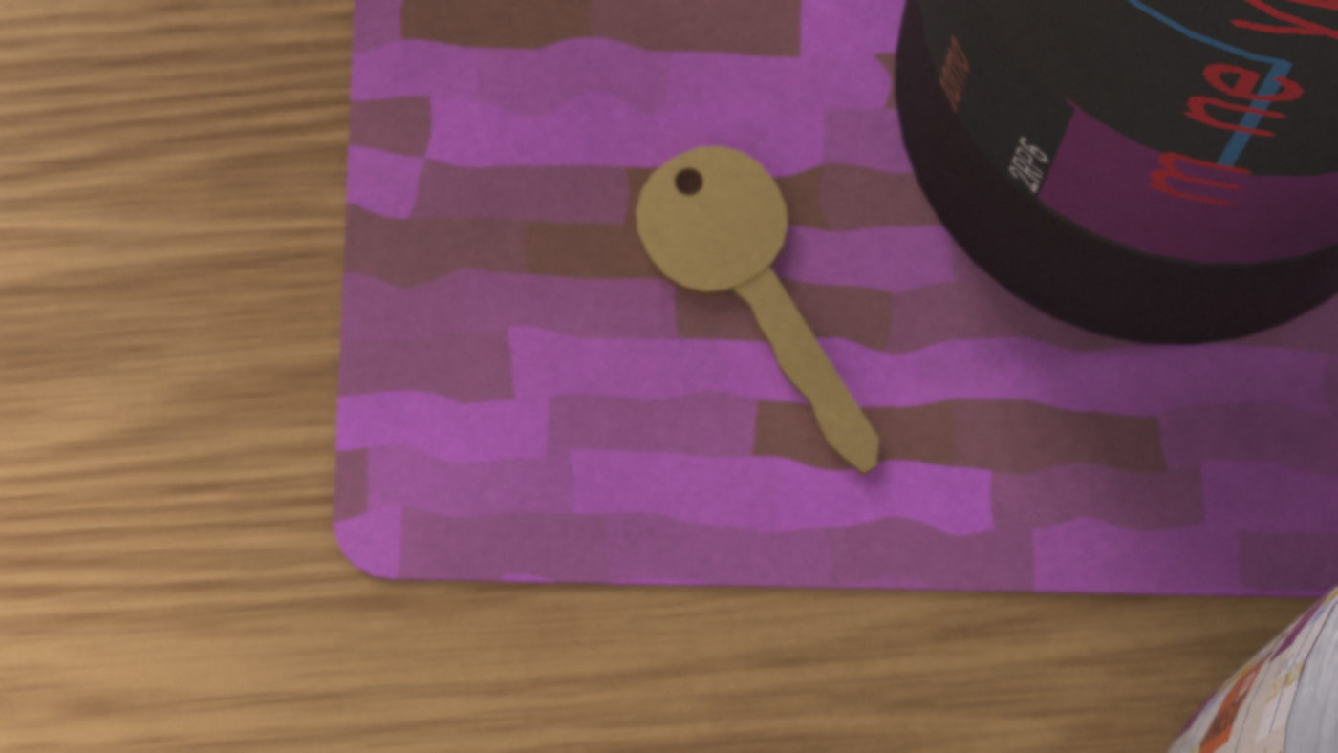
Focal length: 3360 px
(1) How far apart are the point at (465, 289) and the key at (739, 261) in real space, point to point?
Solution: 3.8 centimetres
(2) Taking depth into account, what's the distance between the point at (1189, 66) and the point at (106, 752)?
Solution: 17.8 centimetres
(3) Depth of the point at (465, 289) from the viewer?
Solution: 46.0 centimetres
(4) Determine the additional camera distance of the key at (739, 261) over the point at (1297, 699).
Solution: 11.6 centimetres
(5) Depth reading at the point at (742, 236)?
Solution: 45.9 centimetres
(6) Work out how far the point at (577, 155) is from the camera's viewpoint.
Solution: 46.4 centimetres
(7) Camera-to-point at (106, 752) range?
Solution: 44.5 centimetres
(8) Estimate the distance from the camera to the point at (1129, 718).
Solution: 44.8 centimetres
